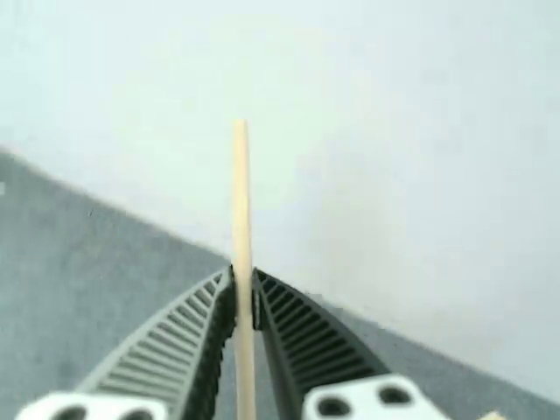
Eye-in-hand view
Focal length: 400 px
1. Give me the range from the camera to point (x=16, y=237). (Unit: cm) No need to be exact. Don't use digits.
thirty-seven centimetres
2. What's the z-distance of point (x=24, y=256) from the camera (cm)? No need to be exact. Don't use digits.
thirty-seven centimetres
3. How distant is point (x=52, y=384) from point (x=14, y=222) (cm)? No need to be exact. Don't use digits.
sixteen centimetres
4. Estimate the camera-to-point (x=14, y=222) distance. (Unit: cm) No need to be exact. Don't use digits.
thirty-eight centimetres
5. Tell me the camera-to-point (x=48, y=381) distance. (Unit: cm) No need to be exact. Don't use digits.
thirty-two centimetres
